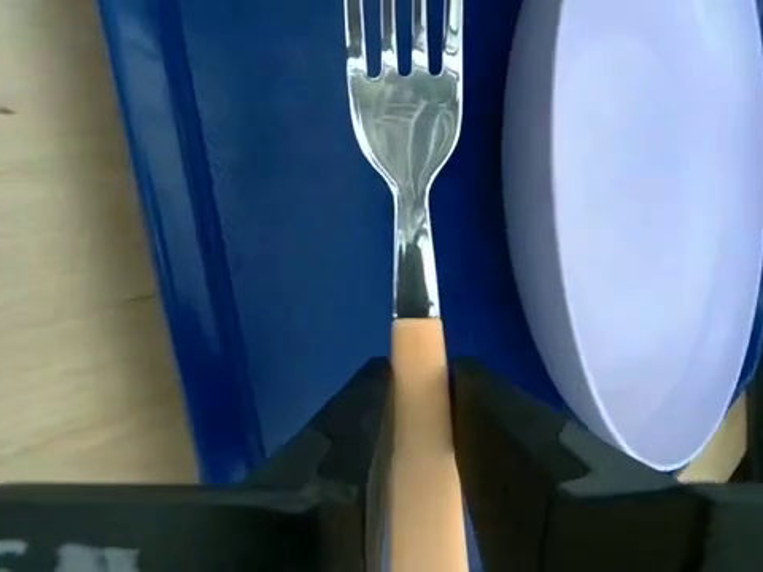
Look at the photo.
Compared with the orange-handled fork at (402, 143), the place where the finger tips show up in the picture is lower.
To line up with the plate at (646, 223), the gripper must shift right.
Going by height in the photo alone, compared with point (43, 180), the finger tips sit lower.
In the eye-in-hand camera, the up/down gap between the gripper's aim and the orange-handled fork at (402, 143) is 4.8 centimeters up.
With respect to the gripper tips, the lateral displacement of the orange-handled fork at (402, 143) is 0.2 centimeters to the left.
